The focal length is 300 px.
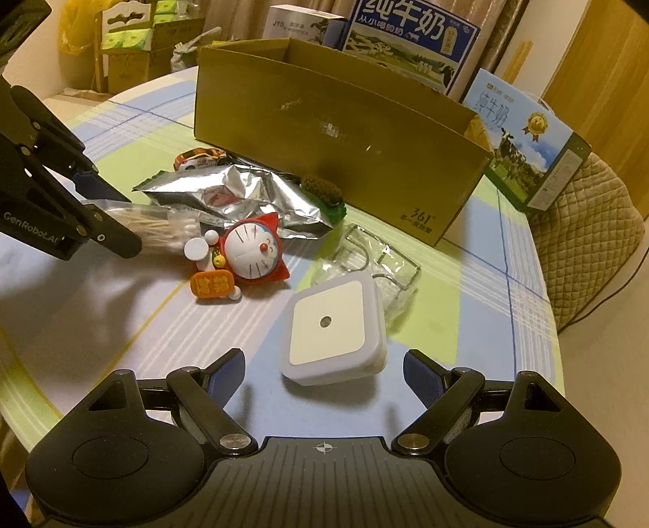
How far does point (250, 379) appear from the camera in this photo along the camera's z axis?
18.4 cm

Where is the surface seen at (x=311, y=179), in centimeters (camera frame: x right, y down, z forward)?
(-1.3, -10.5, 30.4)

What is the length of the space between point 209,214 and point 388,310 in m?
0.163

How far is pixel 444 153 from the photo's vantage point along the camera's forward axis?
0.818ft

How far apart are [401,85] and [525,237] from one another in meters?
0.322

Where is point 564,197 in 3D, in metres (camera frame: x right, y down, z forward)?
(0.595, -0.207, 0.554)

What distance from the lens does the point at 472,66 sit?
1013 millimetres

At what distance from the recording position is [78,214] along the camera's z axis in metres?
0.116

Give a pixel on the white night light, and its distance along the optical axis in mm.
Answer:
[331, 329], 174 mm

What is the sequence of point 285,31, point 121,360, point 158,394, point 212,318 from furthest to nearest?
1. point 285,31
2. point 212,318
3. point 121,360
4. point 158,394

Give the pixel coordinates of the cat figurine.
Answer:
(243, 258)

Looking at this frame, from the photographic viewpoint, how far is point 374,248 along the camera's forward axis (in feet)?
0.840

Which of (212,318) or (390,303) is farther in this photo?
(390,303)

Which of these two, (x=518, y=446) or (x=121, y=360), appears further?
(x=121, y=360)

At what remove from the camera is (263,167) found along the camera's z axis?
338mm

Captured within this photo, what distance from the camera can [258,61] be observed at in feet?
0.801

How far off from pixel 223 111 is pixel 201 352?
273 mm

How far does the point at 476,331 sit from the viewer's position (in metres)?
0.267

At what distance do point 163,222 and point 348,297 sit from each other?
0.453 feet
